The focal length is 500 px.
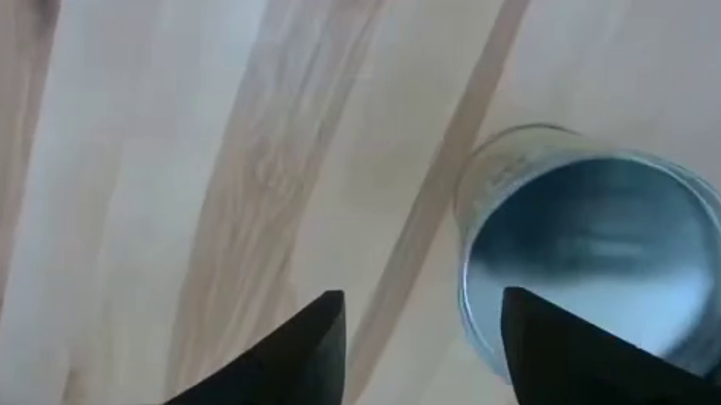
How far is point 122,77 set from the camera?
231 millimetres

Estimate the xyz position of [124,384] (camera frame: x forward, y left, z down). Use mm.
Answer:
(271, 130, 100)

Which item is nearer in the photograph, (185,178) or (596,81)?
(596,81)

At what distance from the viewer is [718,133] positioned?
0.649ft

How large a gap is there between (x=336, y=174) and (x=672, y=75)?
0.145 m

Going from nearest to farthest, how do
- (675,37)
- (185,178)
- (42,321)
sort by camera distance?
(675,37), (185,178), (42,321)

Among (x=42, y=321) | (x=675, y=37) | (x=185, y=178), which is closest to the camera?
(x=675, y=37)

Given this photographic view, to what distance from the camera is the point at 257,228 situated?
238 millimetres

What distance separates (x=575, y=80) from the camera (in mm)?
202

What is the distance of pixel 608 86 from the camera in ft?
0.658

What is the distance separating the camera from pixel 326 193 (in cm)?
22.9

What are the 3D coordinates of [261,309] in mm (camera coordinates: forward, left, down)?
(248, 49, 54)

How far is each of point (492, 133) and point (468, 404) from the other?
0.442ft

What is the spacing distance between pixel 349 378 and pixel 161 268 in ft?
0.361

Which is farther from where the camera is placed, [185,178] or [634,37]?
[185,178]

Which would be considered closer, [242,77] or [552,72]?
[552,72]

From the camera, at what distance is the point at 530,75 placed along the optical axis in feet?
0.671

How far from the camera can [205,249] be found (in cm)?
24.5

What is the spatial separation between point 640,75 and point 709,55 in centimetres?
2.6

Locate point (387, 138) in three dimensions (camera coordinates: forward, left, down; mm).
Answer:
(219, -12, -28)

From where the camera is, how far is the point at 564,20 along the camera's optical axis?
0.198 metres

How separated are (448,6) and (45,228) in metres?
0.223

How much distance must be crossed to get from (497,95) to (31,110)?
217 millimetres
